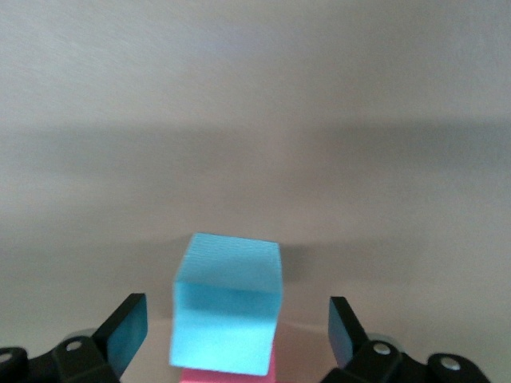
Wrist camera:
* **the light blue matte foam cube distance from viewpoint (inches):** 6
